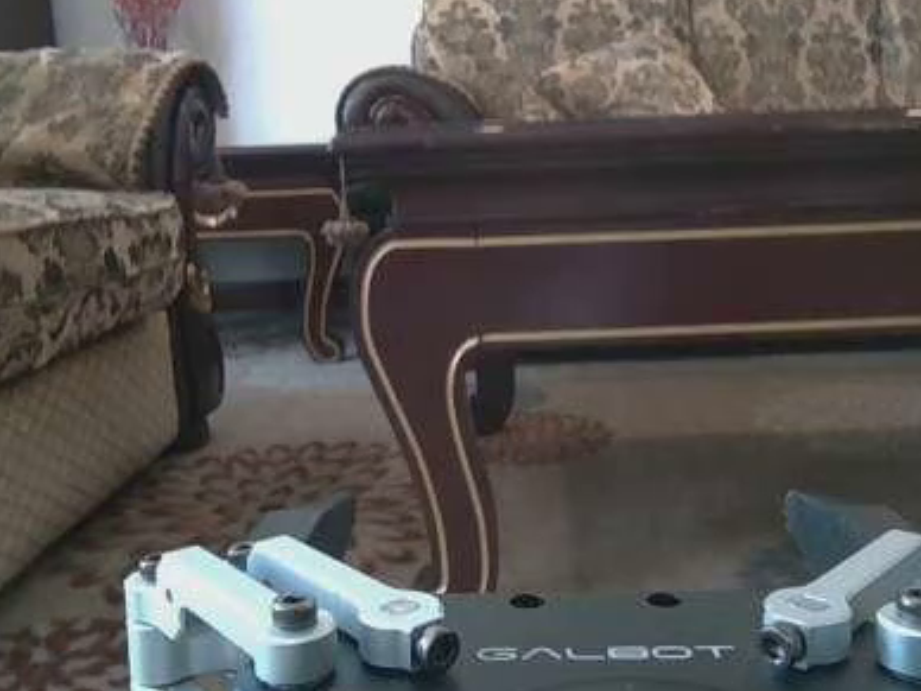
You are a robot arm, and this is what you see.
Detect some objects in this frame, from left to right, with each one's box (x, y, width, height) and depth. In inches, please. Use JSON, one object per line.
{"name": "wooden side table", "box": [199, 145, 143, 218], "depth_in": 82.7}
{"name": "patterned cushion", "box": [536, 31, 183, 88], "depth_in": 93.3}

